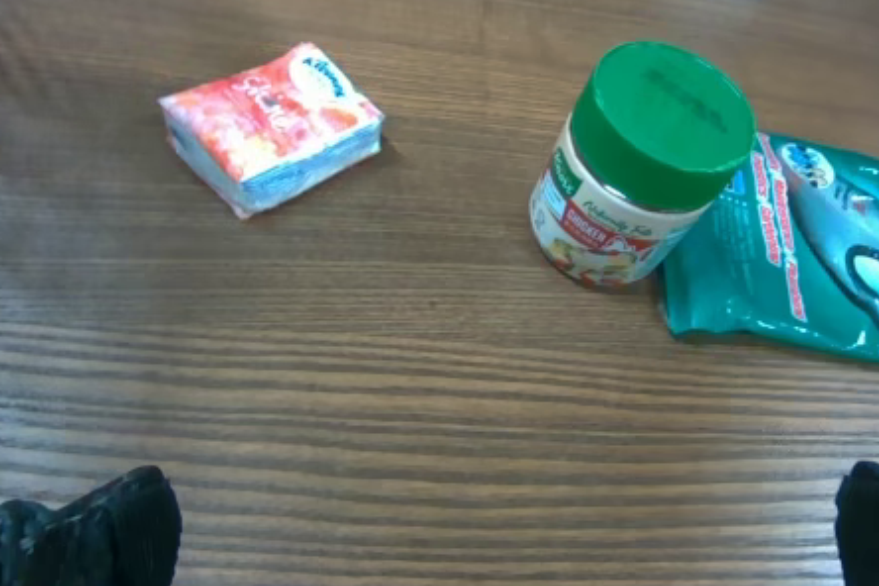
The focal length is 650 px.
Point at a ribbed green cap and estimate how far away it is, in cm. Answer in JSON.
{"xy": [664, 119], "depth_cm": 23.0}
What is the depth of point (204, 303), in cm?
24.0
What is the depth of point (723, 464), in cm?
26.1
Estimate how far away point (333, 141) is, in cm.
25.9
